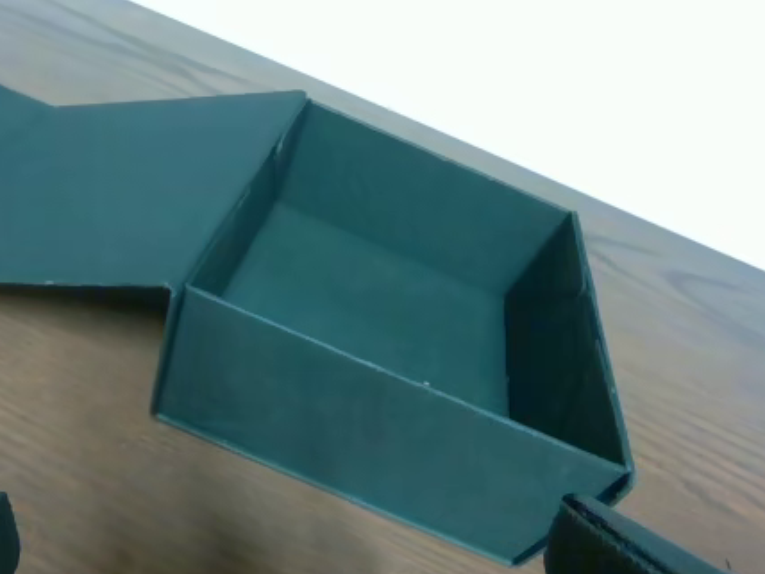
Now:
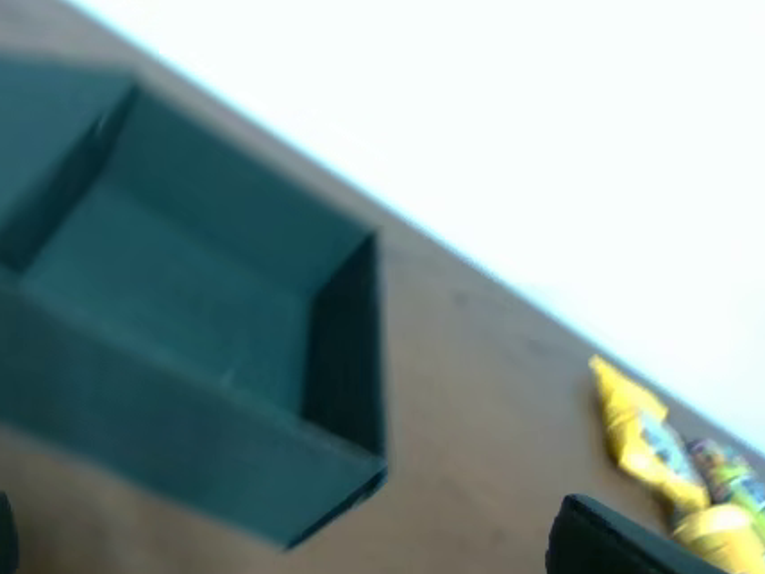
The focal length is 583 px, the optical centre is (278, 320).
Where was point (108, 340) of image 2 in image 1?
[317, 348]
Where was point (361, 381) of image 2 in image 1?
[584, 377]
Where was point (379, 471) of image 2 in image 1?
[625, 473]
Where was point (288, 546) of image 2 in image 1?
[513, 561]
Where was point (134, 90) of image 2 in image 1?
[307, 104]
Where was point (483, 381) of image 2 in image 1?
[723, 373]
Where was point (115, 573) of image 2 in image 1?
out of view
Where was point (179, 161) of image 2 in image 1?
[354, 171]
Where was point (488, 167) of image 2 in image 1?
[697, 127]
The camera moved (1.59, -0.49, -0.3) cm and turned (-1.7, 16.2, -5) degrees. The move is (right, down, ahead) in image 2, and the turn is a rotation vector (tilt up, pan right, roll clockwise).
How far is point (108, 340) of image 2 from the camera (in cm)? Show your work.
Match in image 1: (317, 348)
Lens distortion: small
Without the rotation = (317, 348) rotated by (1.7, -16.2, 5) degrees = (148, 327)
Parallax in x = 148 - 108 = 40 px
Pixels from centre = 148 - 278 = -130 px
Depth = (focal length * move right - pixels from centre * move ahead) / parallax = (583 * 1.59 - (-130) * (-0.3)) / 40 = (926.97 - 39) / 40 = 887.97 / 40 = 22.2 cm
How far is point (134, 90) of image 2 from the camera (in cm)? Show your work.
Match in image 1: (307, 104)
Lens distortion: small
Without the rotation = (307, 104) rotated by (1.7, -16.2, 5) degrees = (160, 75)
Parallax in x = 160 - 134 = 26 px
Pixels from centre = 160 - 278 = -118 px
Depth = (focal length * move right - pixels from centre * move ahead) / parallax = (583 * 1.59 - (-118) * (-0.3)) / 26 = (926.97 - 35.4) / 26 = 891.57 / 26 = 34.3 cm
